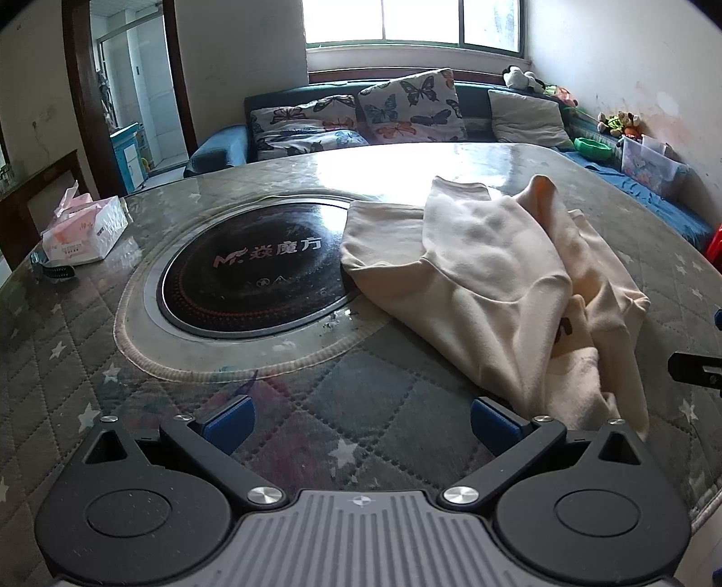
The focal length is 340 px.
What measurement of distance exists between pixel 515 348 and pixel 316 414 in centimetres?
11.8

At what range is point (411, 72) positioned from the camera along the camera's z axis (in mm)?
2084

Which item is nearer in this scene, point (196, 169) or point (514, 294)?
point (514, 294)

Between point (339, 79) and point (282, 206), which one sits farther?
point (339, 79)

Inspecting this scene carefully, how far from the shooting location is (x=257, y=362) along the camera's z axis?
8.39 inches

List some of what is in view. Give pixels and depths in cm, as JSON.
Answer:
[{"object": "round cooktop", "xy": [253, 265], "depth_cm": 31.0}]

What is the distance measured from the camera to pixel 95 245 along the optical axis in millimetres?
338

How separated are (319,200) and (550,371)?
348 mm

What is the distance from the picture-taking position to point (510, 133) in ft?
6.031

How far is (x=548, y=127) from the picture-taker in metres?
1.823

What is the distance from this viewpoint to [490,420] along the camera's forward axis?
0.109m

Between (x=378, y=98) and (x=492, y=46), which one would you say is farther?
(x=492, y=46)

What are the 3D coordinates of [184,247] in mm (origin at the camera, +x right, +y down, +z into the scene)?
(-207, -57, 354)

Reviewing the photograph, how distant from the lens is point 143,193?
1.801 feet

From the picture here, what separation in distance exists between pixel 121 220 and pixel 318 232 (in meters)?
0.312

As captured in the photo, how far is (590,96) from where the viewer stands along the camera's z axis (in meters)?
1.775

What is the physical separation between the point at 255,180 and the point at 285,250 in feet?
0.786

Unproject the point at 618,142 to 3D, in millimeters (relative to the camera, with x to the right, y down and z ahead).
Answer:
(1616, -999, 1501)
